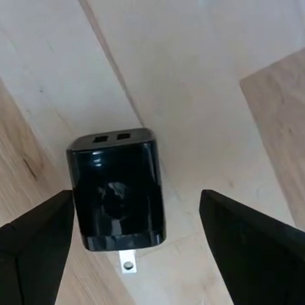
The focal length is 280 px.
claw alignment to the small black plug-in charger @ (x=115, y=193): left by 1 centimetre, then up by 1 centimetre
